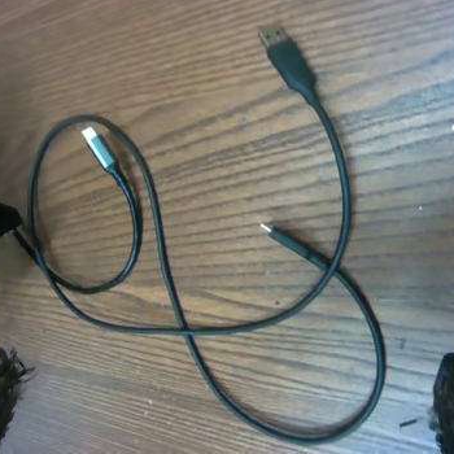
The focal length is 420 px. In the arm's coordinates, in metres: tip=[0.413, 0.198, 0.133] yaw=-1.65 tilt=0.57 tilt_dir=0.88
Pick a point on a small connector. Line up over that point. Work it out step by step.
Small connector: pixel (96, 142)
Going straight down, the gripper lands at: (359, 259)
Gap right in the picture ≈ -0.180 m
Gap up in the picture ≈ 0.064 m
Picture right, in the arm's axes = (cos(yaw), sin(yaw)) = (cos(-1.65), sin(-1.65)) = (-0.079, -0.997)
Picture up, in the arm's axes = (-sin(yaw), cos(yaw)) = (0.997, -0.079)
Move = gap right × picture right + gap up × picture up = -0.180 × (-0.079, -0.997) + 0.064 × (0.997, -0.079) = (0.078, 0.174) m
New position = tip + move = (0.413, 0.198) + (0.078, 0.174) = (0.491, 0.372) m
Distance to move = √(0.078² + 0.174²) = 0.191 m
Lined up already (within 0.02 m)? 0.191 ≥ 0.02, so no
